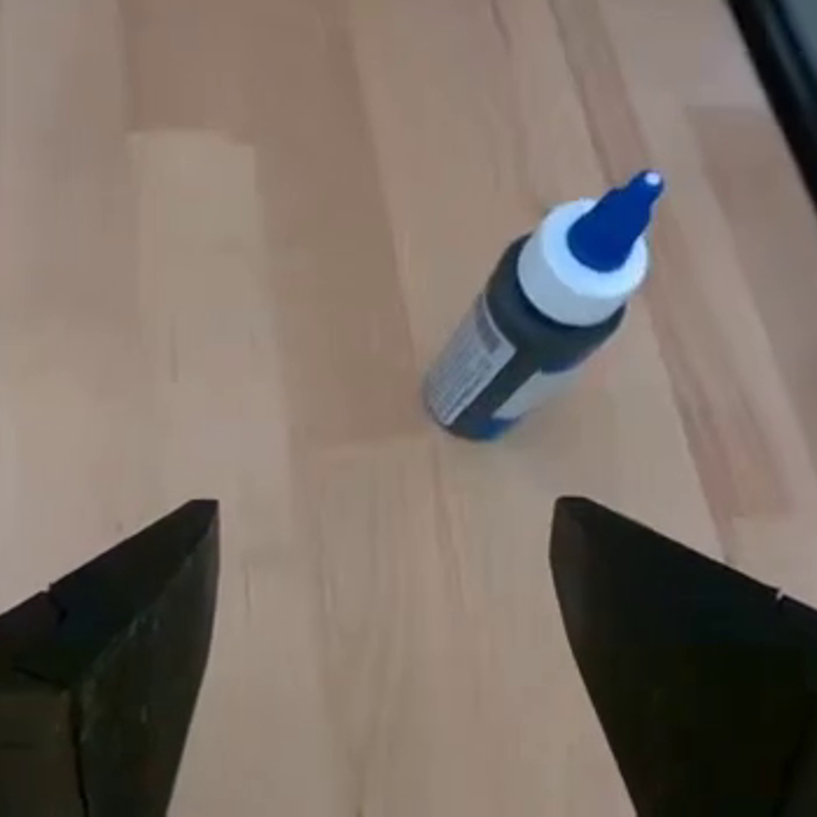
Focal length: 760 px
Sideways move to line up with the bottle, please.
4.3 cm right

Is the bottle still farther away than 4 cm along the line the tool tip is pointing? Yes or no?
Yes

